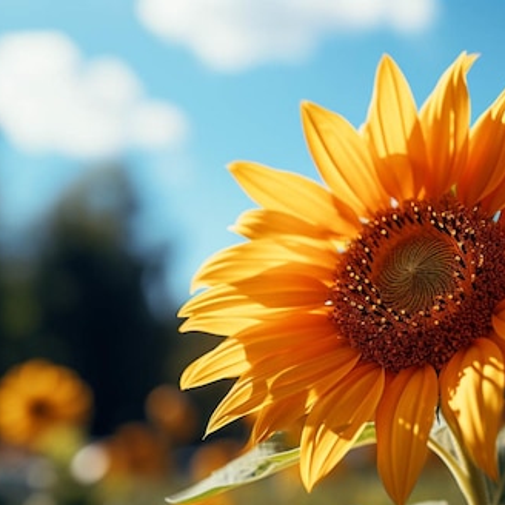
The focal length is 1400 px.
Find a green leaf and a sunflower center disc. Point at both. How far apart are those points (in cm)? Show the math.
Green leaf: at (253, 467), depth ≈ 44.9 cm
Sunflower center disc: at (421, 284), depth ≈ 49.0 cm
Gap in the image plane ≈ 7.9 cm
Depth gap = 49.0 - 44.9 = 4.1 cm
Distance = √(gap in the image plane² + depth gap²) = √(7.9² + 4.1²) = 8.9 cm
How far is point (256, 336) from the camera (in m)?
0.445
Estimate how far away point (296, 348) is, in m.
0.453
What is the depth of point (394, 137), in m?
0.465
